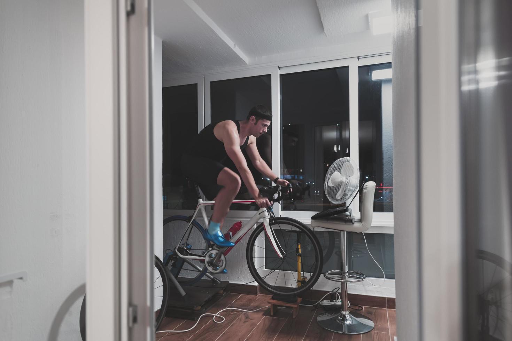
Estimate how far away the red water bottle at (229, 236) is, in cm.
302.9
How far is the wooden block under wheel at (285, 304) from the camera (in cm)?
263.3
